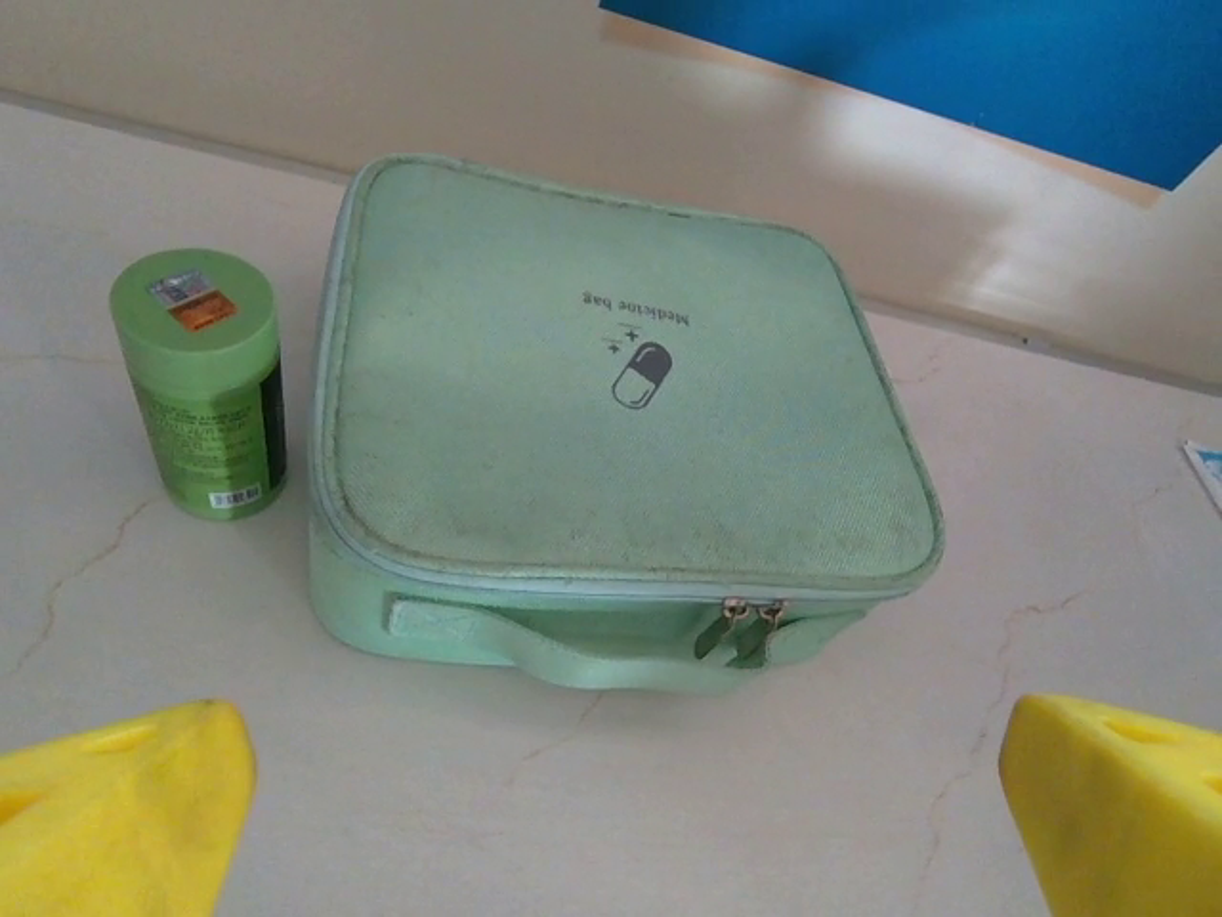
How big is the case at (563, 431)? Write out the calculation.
Physical span ≈ 25.1 cm
Edge pixels: (316, 390), (933, 493)
Span in the image = sqrt((933 - 316)^2 + (493 - 390)^2) = 626 px
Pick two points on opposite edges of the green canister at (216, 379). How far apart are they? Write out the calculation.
Physical span ≈ 4.9 cm
Edge pixels: (138, 402), (280, 362)
Span in the image = sqrt((280 - 138)^2 + (402 - 362)^2) = 148 px
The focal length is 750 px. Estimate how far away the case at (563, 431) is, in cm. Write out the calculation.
Depth = focal length * physical span / span in the image = 750 * 25.1 / 626 = 30.1 cm
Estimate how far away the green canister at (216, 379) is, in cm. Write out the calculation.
Depth = focal length * physical span / span in the image = 750 * 4.9 / 148 = 24.8 cm
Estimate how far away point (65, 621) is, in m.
0.278
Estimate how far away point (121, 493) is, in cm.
31.1
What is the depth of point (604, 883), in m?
0.280
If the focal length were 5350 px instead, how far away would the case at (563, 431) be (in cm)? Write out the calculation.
Depth = focal length * physical span / span in the image = 5350 * 25.1 / 626 = 214.5 cm
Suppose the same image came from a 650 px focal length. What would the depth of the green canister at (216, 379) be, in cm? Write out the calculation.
Depth = focal length * physical span / span in the image = 650 * 4.9 / 148 = 21.5 cm
